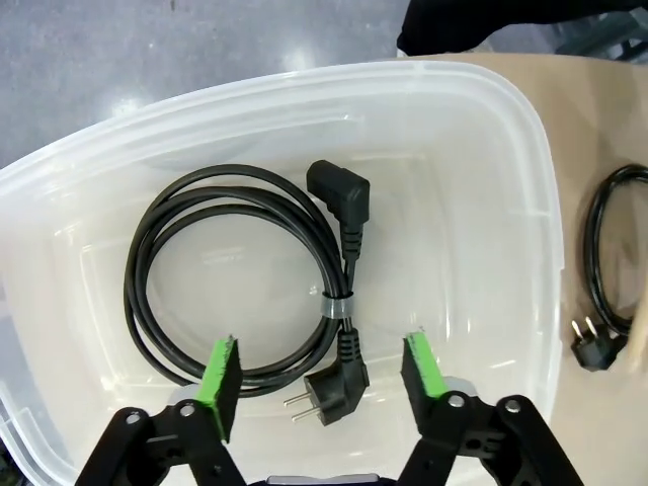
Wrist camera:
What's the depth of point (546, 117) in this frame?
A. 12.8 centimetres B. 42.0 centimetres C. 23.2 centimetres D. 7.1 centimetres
C. 23.2 centimetres
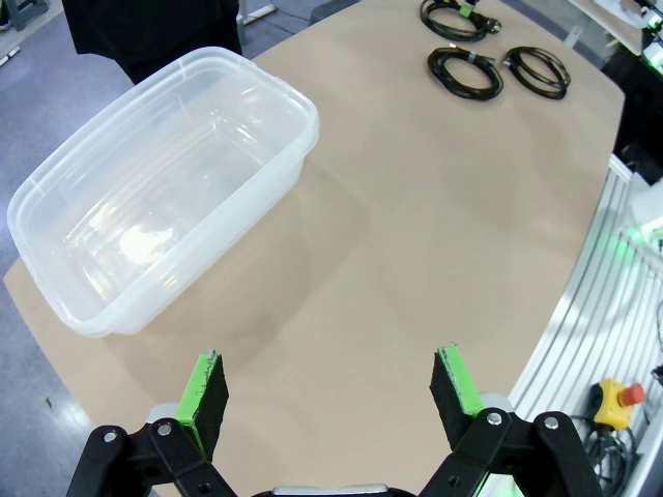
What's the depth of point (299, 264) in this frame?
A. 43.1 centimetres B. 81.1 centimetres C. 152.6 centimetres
A. 43.1 centimetres
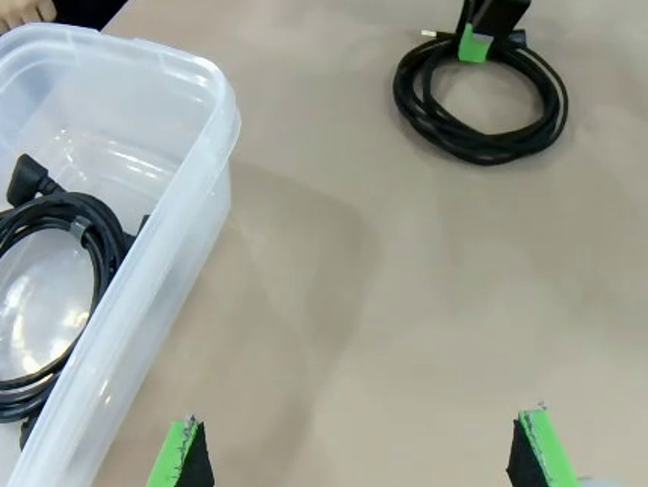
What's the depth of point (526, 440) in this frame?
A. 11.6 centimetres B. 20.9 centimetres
A. 11.6 centimetres
